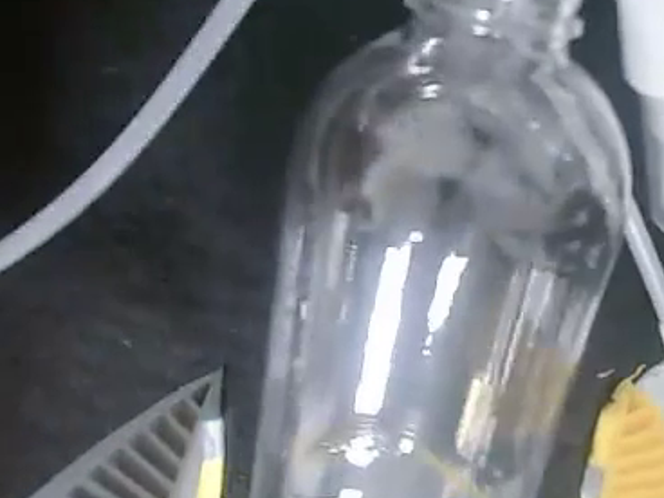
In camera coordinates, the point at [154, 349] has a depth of 5.8 inches.
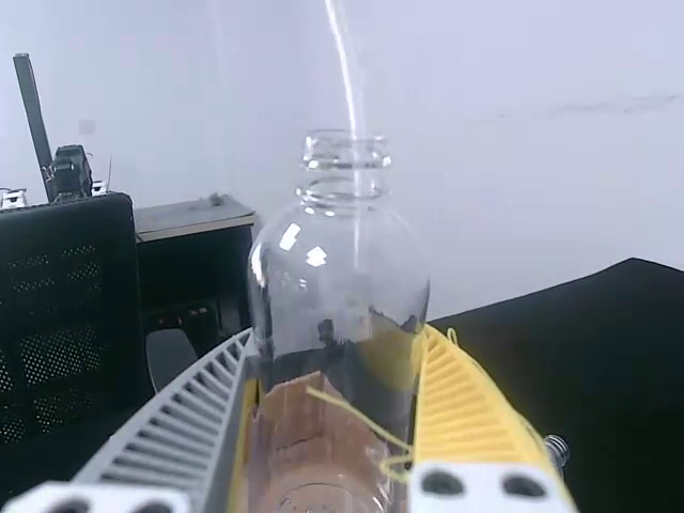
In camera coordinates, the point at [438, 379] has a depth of 4.1 inches.
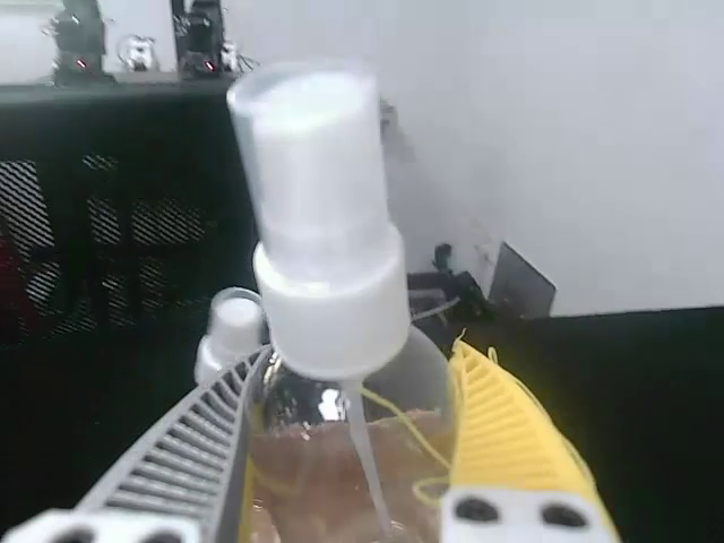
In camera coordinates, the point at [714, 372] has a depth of 16.9 inches.
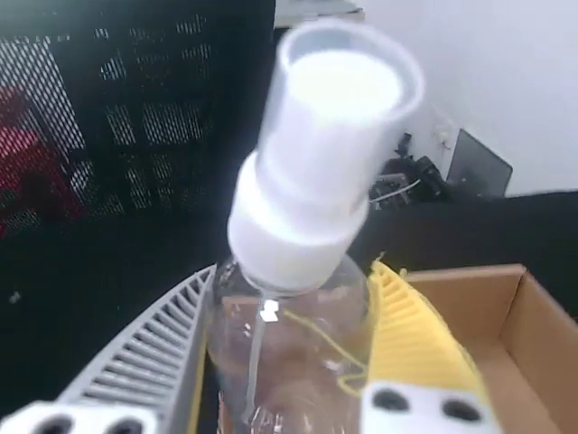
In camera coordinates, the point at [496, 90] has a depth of 47.2 inches.
